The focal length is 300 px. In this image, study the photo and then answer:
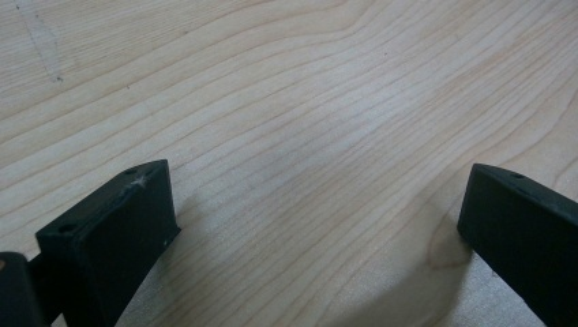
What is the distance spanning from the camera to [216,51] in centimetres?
12.4

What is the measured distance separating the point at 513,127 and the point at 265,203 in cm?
9.6

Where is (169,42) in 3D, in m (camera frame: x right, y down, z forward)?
(-0.051, -0.052, 0.127)

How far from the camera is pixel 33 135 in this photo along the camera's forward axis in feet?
0.351

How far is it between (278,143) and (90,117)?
7.2 cm

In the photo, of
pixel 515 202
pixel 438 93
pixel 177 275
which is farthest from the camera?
pixel 438 93

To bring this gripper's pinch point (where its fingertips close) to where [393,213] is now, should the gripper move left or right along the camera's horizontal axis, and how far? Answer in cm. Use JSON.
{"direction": "right", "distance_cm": 2.3}

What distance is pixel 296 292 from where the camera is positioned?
0.085 meters

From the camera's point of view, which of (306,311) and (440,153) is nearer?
(306,311)

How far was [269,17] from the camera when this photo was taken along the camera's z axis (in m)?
0.133

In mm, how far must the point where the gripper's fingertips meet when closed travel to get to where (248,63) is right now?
55

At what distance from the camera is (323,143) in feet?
0.347

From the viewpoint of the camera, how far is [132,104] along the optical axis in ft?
0.370

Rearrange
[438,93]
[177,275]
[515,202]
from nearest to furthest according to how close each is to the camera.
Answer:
[515,202]
[177,275]
[438,93]

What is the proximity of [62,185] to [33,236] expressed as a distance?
0.017m

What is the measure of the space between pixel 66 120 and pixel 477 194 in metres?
0.140

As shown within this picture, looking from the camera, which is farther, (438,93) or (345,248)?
(438,93)

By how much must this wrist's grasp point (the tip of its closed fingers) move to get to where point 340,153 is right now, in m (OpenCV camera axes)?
(0.008, -0.010, -0.008)

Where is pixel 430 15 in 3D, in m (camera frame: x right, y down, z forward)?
(0.065, -0.067, 0.134)

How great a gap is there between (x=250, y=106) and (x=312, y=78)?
28 mm

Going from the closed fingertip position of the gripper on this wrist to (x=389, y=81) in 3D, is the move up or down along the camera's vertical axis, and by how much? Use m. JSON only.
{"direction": "up", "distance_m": 0.039}

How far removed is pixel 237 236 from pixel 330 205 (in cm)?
3.1

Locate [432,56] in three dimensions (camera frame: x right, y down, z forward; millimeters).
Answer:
(61, -45, 123)

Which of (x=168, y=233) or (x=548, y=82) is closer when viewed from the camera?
(x=168, y=233)

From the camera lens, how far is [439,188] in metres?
0.099

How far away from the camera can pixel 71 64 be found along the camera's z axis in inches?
4.78

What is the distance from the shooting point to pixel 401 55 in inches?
4.87
